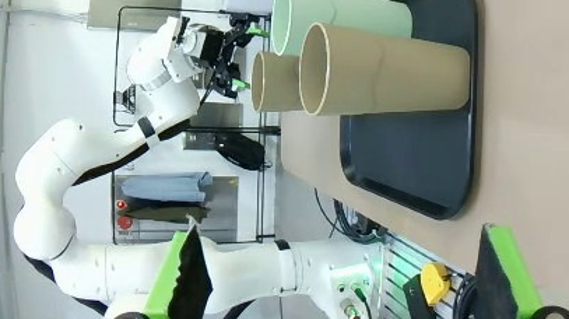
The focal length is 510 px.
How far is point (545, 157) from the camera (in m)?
0.392
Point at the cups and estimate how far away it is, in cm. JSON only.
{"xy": [372, 51], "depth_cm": 44.1}
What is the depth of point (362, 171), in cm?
73.3
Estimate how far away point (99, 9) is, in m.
3.913
